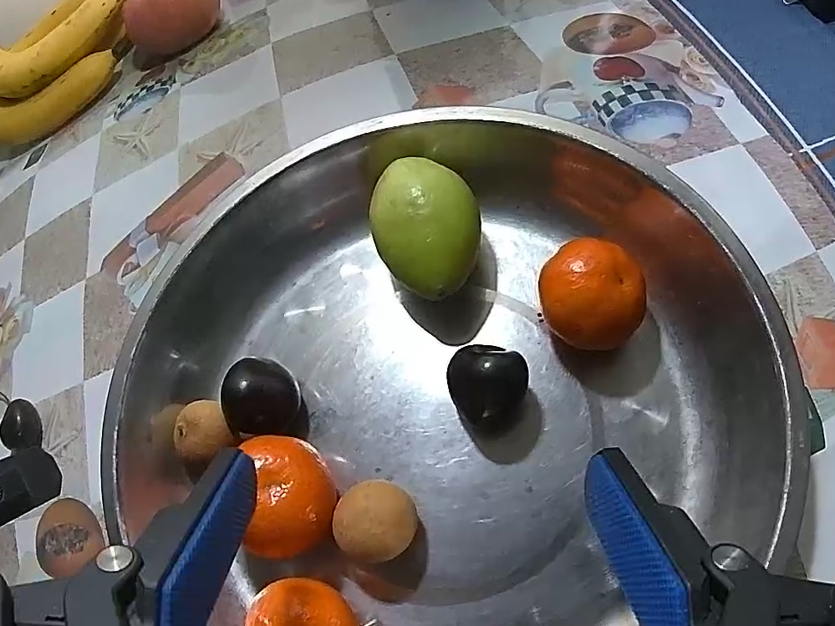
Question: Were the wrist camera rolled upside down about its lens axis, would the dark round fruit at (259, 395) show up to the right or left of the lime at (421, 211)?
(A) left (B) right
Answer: (B) right

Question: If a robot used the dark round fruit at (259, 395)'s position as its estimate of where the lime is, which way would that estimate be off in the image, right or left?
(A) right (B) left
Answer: (B) left

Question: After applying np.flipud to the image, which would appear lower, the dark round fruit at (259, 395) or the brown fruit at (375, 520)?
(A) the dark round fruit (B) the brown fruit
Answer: (A) the dark round fruit

